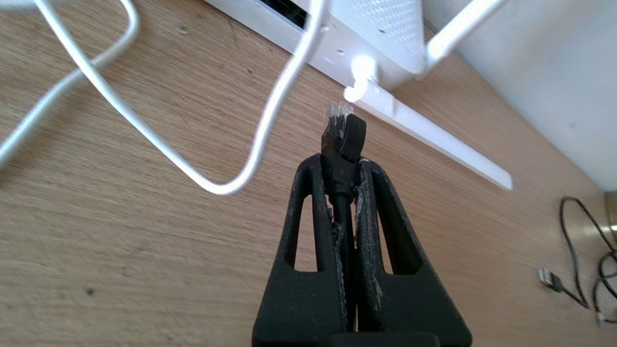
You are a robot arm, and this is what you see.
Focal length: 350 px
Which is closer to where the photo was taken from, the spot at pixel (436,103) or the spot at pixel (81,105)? the spot at pixel (81,105)
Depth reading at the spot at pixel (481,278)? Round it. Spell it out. twenty-six centimetres
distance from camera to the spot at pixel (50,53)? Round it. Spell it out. twelve centimetres
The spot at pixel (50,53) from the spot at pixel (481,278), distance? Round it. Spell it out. twenty-nine centimetres
